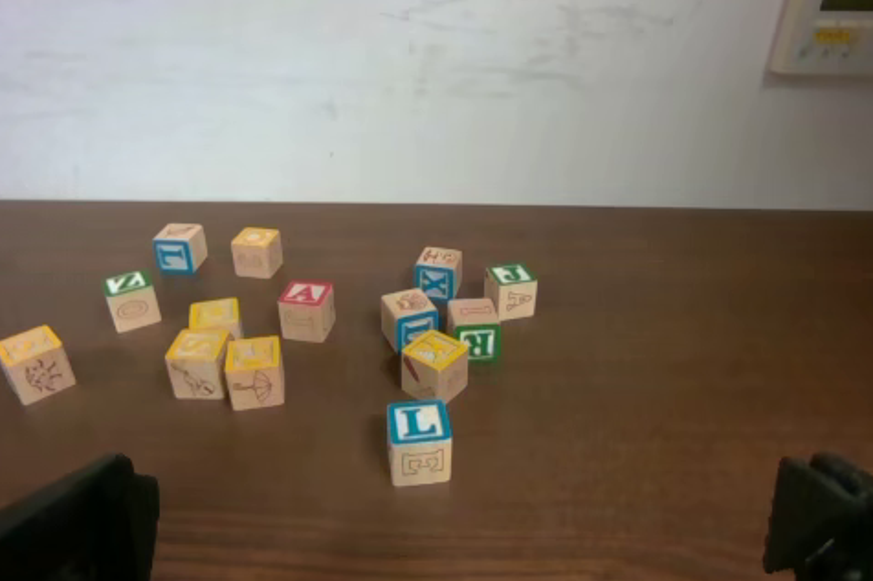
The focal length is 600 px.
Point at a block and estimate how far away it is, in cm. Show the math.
Location: (420, 422)
Edges: (417, 403), (423, 483)
Size in pixels = √((423 - 417)² + (483 - 403)²) = 80 px
Actual size ≈ 4.1 cm
Distance from the camera = focal length × actual size / size in pixels = 600 × 4.1 / 80 = 30.8 cm
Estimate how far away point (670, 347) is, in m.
0.416
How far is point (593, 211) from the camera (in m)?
0.622
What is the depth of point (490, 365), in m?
0.396
